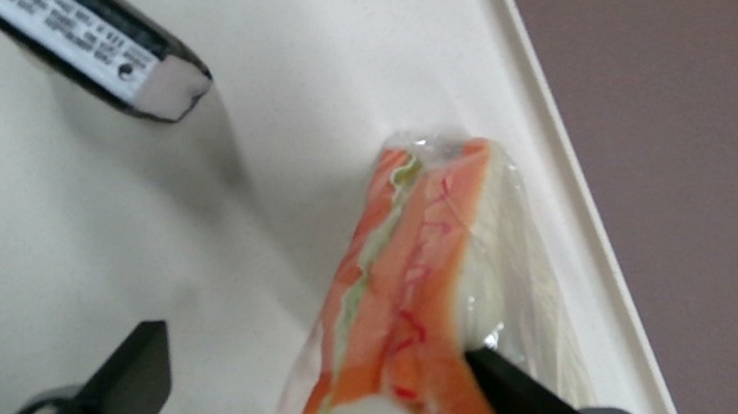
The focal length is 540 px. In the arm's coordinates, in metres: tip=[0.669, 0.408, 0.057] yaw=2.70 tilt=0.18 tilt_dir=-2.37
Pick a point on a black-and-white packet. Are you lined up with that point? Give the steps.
Black-and-white packet: at (69, 13)
Spot straight below the gripper: (329, 325)
Gap right in the image ≈ -0.074 m
Gap up in the image ≈ 0.092 m
Image right, in the arm's axes = (cos(yaw), sin(yaw)) = (cos(2.70), sin(2.70)) = (-0.904, 0.427)
Image up, in the arm's axes = (-sin(yaw), cos(yaw)) = (-0.427, -0.904)
Move = gap right × image right + gap up × image up = -0.074 × (-0.904, 0.427) + 0.092 × (-0.427, -0.904) = (0.028, -0.115) m
New position = tip + move = (0.669, 0.408) + (0.028, -0.115) = (0.697, 0.293) m
Length of the move = √(0.028² + (-0.115)²) = 0.118 m
Lined up (within 0.02 m)? 0.118 ≥ 0.02, so no
